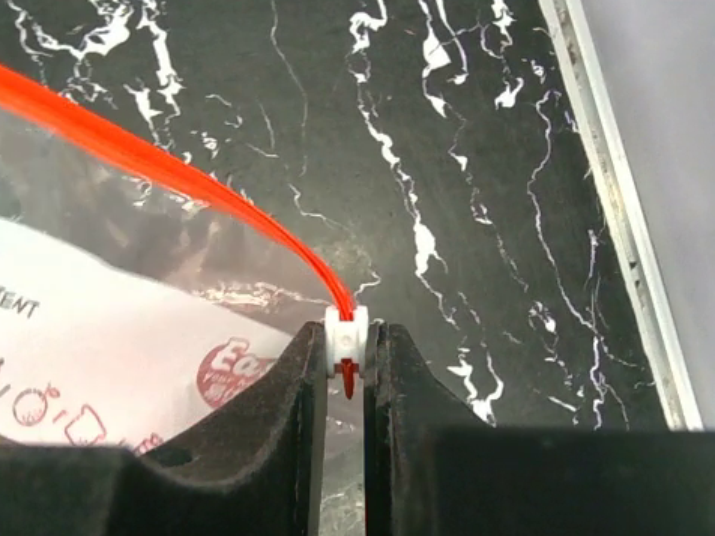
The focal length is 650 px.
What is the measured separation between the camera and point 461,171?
0.360m

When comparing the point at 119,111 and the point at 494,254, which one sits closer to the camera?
the point at 119,111

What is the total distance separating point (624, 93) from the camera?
1.238 feet

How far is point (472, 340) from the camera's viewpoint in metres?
0.355

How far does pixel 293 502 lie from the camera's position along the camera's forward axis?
0.259 feet

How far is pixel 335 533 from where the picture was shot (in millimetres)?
334

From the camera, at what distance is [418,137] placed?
0.357m

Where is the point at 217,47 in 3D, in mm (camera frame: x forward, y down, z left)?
(343, -116, 73)

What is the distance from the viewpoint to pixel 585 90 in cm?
37.5

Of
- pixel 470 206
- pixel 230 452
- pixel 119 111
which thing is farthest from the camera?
pixel 470 206

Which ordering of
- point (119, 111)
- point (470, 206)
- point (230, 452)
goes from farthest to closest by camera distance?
point (470, 206), point (119, 111), point (230, 452)

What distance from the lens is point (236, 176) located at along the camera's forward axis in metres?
0.341

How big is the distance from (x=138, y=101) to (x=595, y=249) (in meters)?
0.262

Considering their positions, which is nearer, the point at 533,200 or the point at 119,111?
the point at 119,111

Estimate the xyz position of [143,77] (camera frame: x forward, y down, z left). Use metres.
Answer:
(0.337, -0.098, 0.109)

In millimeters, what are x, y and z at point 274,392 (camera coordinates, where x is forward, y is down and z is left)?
(102, 19, 13)

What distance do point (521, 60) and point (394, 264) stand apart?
0.141 meters

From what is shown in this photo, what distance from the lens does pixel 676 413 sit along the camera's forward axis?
14.60 inches

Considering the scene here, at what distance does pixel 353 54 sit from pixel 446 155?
0.246ft

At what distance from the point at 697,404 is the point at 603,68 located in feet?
0.677

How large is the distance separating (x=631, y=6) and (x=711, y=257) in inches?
5.99

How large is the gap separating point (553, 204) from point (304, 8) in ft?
0.578

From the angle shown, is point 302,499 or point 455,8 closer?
point 302,499
